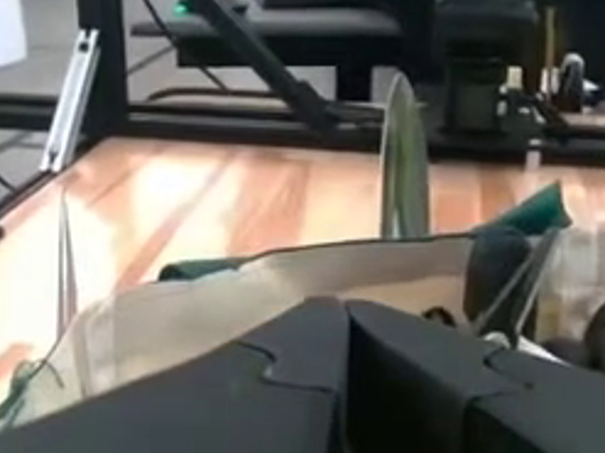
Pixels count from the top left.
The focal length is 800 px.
### Work out how far pixel column 402, row 59 is from the camera's viewpoint. Give it in centimetres. Number only.
108.4

### Check whether the distance from the camera to pixel column 554, row 106 is below 43 centimetres.
No.

### Kindly provide the distance between pixel column 368, row 194 and pixel column 554, row 106. Give it in centimetres. Number only.
28.3

